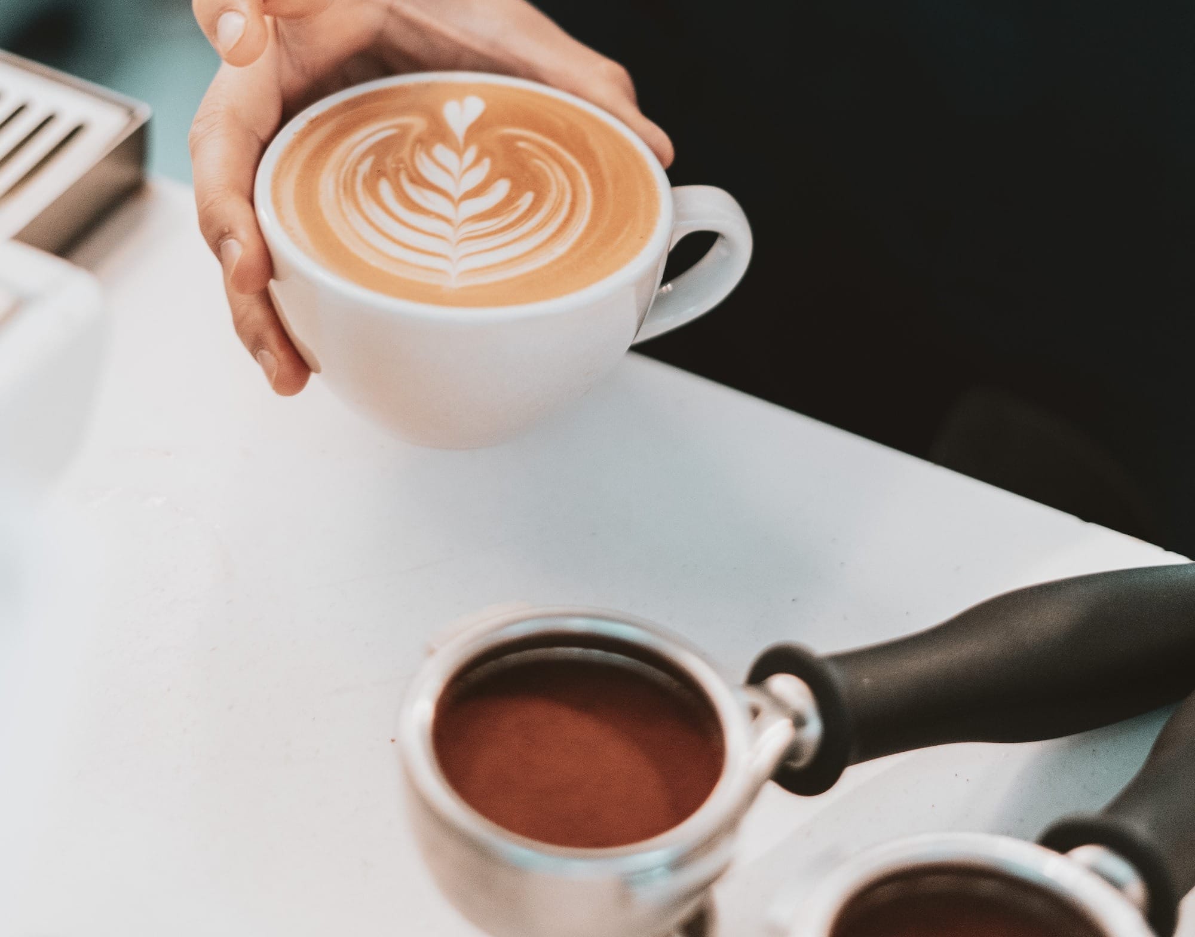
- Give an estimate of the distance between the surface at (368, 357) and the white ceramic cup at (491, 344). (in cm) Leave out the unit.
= 3.2
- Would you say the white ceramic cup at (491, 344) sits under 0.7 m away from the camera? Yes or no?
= Yes.
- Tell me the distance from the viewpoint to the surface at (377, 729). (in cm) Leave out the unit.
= 43.0
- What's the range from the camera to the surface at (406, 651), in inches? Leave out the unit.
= 17.6
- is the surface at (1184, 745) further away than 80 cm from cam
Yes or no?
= No.
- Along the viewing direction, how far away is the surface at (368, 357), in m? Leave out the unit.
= 0.426
